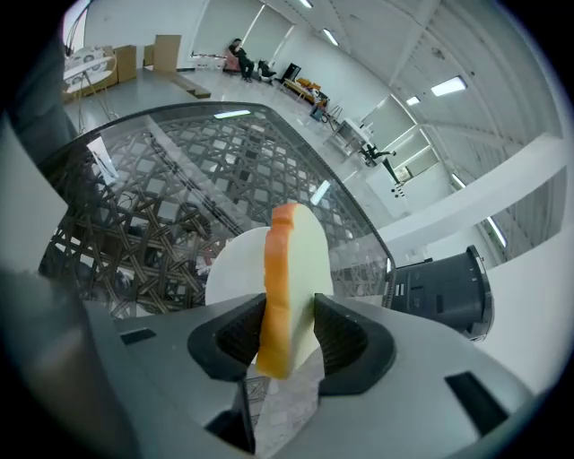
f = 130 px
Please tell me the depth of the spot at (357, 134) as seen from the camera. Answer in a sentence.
In camera coordinates, the spot at (357, 134) has a depth of 235.5 cm.
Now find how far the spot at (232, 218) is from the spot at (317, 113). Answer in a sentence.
distance from the spot at (317, 113) to the spot at (232, 218) is roughly 472.4 cm
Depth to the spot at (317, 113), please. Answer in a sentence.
The camera is separated from the spot at (317, 113) by 329.1 cm.
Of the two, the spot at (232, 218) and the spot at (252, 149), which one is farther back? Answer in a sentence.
Of the spot at (232, 218) and the spot at (252, 149), the one sitting further away is the spot at (252, 149).
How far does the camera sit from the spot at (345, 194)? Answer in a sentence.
The distance from the camera to the spot at (345, 194) is 32.8 cm.
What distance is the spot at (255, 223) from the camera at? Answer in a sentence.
From the viewpoint of this photo, the spot at (255, 223) is 18.3 cm away.
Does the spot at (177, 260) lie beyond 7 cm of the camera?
Yes
